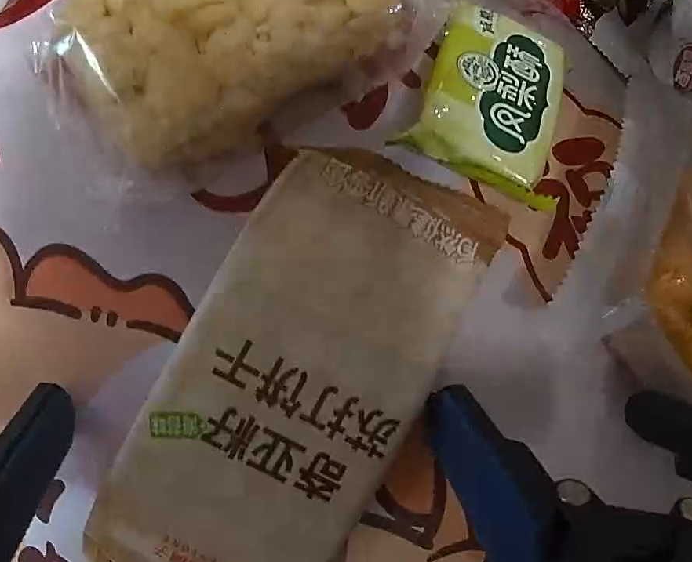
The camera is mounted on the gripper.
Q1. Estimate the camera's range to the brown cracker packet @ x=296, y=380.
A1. 10.4 centimetres

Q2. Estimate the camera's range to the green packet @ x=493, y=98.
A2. 12.3 centimetres

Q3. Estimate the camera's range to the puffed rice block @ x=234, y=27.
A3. 10.0 centimetres

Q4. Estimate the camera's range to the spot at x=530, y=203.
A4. 12.4 centimetres

